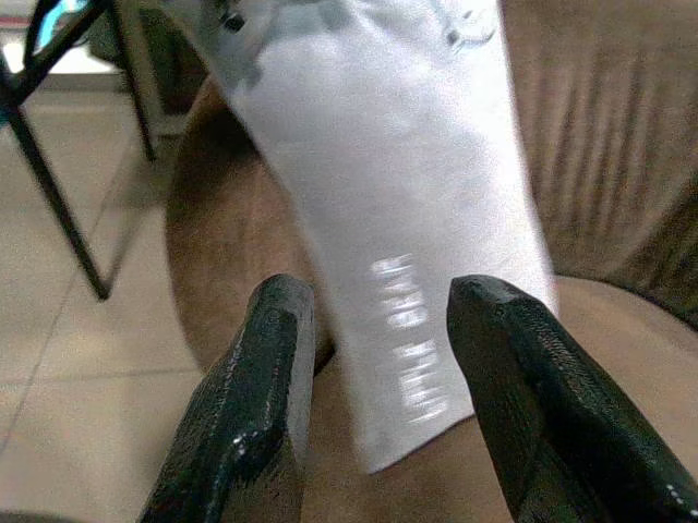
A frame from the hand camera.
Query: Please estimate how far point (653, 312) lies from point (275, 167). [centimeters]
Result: 52.4cm
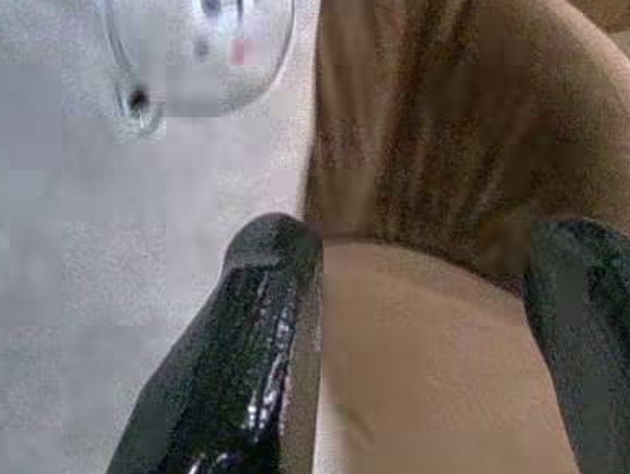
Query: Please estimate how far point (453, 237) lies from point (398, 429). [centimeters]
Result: 25.0cm
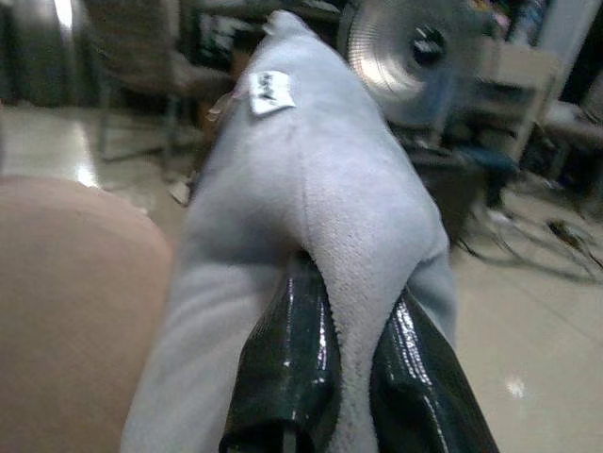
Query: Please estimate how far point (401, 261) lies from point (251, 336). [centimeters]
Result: 3.1cm
